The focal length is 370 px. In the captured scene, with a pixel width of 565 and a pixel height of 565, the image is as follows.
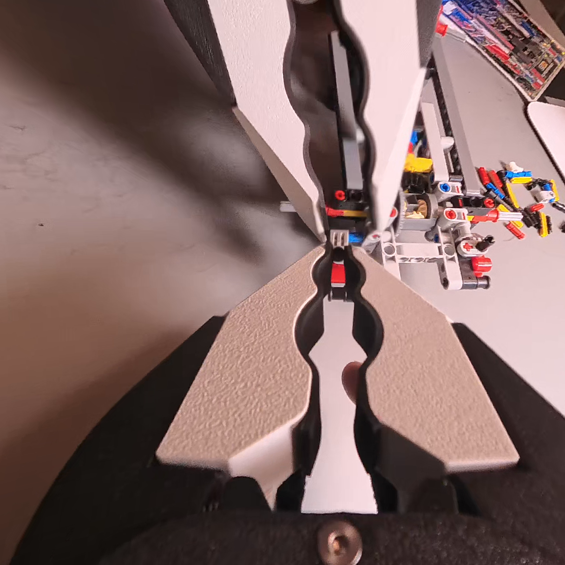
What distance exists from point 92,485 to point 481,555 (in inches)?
2.32

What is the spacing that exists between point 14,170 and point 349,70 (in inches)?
6.57

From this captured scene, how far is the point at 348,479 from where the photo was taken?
0.156m

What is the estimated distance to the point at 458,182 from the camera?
0.183 metres

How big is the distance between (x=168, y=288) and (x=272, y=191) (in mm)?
79

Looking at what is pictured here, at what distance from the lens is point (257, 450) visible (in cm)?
6.7

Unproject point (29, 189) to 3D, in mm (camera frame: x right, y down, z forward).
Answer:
(-103, -39, 178)

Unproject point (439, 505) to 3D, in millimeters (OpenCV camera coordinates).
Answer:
(24, 34, 53)

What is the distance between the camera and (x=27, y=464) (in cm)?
13.7

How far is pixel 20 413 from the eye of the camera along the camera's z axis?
0.143 meters

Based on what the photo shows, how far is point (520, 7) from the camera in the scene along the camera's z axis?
1.516ft

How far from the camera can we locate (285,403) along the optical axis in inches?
2.92

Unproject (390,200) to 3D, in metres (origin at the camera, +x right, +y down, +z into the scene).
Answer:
(0.047, -0.034, 0.151)

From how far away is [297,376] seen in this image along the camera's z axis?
80mm

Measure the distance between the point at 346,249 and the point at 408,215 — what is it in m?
0.073

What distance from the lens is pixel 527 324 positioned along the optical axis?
0.220 m
